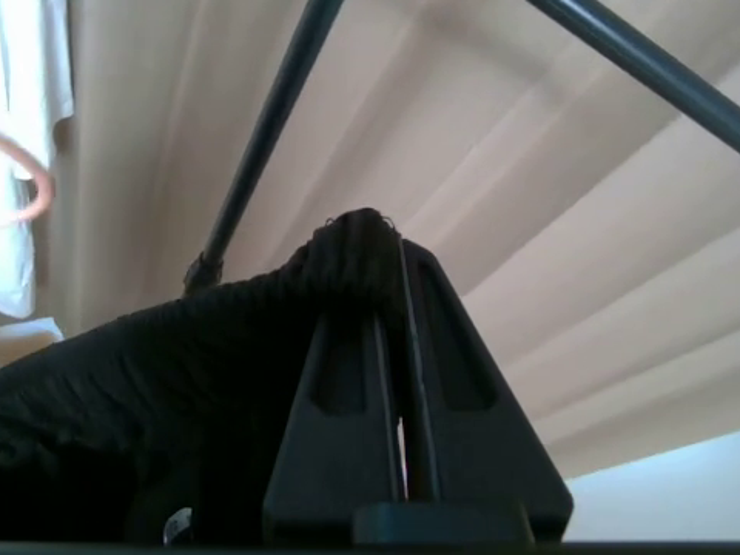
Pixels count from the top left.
Need depth of the surface at [359, 87] from the camera.
1) 426 mm 2) 608 mm 3) 298 mm
2)
Quick one: depth of the surface at [299, 153]?
1) 409 mm 2) 705 mm
2)
Tell me the distance from the viewpoint to the surface at [679, 475].
1) 6960 mm 2) 1065 mm 3) 1991 mm 4) 3723 mm
2)
what is distance of the surface at [700, 201] to the camera
1) 971 mm 2) 579 mm
2)
Please tell me whether the surface at [421, 48] or the surface at [145, 224] is farther from the camera.
1) the surface at [145, 224] 2) the surface at [421, 48]
1)
Where along the depth axis is the surface at [487, 312], counting from the camera?
1) 441 mm 2) 841 mm
2)
